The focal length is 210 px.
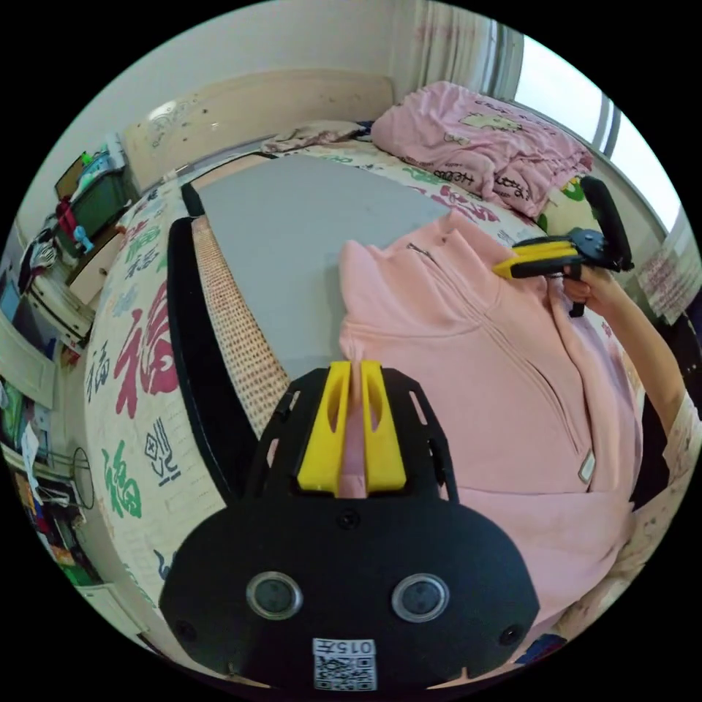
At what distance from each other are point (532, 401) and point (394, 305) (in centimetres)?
25.2

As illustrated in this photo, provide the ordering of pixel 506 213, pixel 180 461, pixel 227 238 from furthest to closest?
pixel 506 213 → pixel 227 238 → pixel 180 461

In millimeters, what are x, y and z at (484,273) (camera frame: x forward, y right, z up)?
(315, 243, 157)

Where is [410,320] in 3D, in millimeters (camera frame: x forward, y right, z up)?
(270, 78, 52)

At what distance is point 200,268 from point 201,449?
0.377m

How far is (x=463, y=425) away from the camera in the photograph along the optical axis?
21.9cm

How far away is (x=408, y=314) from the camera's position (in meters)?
0.276

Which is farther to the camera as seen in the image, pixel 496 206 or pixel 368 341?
pixel 496 206

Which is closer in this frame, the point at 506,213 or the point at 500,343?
the point at 500,343

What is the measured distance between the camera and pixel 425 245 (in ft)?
1.134

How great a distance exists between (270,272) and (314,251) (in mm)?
96

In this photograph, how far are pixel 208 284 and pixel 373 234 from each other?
361mm

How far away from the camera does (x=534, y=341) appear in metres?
0.265

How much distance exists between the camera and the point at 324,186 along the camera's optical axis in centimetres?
54.5

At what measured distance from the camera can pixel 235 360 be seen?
0.867ft

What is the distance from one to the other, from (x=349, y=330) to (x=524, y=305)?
338mm

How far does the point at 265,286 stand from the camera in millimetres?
324

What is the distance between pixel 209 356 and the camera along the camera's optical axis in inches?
10.15

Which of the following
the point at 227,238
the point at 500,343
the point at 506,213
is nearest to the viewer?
the point at 500,343

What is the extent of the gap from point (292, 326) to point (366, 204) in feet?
1.459

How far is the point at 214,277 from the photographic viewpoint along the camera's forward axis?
0.339m

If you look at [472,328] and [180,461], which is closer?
[180,461]

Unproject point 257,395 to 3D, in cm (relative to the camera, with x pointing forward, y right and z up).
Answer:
(24.5, -12.3, -4.8)
